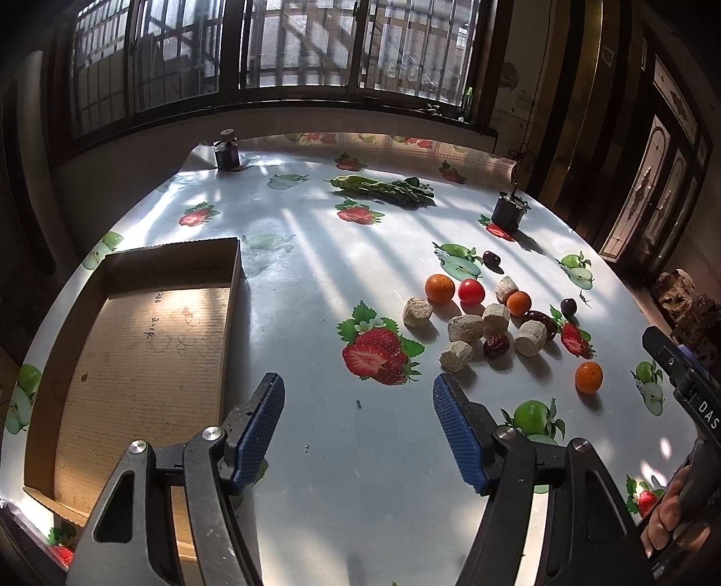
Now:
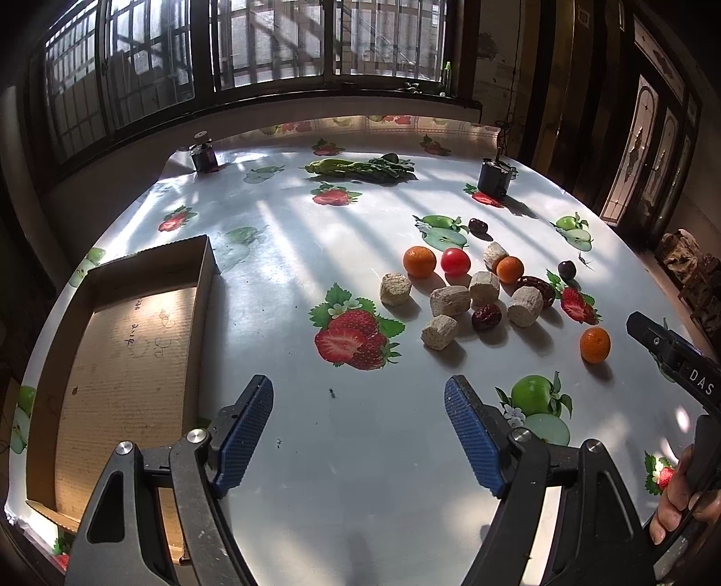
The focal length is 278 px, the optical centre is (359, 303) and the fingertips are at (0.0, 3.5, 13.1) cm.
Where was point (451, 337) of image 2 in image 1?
[466, 362]
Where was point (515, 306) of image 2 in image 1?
[522, 338]
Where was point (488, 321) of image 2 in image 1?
[498, 349]
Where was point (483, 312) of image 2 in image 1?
[494, 341]
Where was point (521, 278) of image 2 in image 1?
[528, 312]
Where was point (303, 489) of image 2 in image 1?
[327, 491]
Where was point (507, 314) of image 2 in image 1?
[514, 344]
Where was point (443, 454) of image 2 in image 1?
[453, 464]
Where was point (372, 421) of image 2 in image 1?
[394, 432]
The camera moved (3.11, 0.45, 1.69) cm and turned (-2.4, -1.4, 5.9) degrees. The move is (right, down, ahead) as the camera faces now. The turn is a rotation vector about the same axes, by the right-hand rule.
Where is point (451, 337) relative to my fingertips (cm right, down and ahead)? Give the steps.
Same point in image 1: (466, 362)
Lens distortion: too large to triangulate
Estimated depth ~ 20.9 cm
Right of the camera ~ 7.2 cm
Down from the camera ~ 2.7 cm
Offset = (right, down, depth) - fingertips = (7.2, 2.7, 20.9) - (0.0, 3.5, 13.1) = (7.2, -0.8, 7.8) cm
Would closing now pinch that exact spot? no
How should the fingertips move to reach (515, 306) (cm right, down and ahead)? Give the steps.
Same point in image 1: (522, 338)
Lens distortion: too large to triangulate
Estimated depth ~ 22.3 cm
Right of the camera ~ 14.1 cm
Down from the camera ~ 0.3 cm
Offset = (right, down, depth) - fingertips = (14.1, 0.3, 22.3) - (0.0, 3.5, 13.1) = (14.1, -3.2, 9.2) cm
Would closing now pinch that exact spot? no
